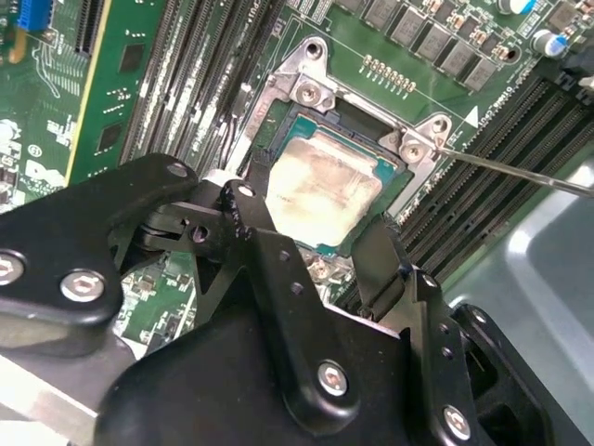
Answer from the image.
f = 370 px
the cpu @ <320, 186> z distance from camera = 5.9 inches
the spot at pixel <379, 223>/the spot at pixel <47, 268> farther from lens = The spot at pixel <379, 223>
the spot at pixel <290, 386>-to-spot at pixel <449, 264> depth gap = 4.7 inches
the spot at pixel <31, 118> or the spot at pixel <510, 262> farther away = The spot at pixel <510, 262>
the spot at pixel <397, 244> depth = 5.3 inches
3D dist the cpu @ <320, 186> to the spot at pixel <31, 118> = 4.6 inches
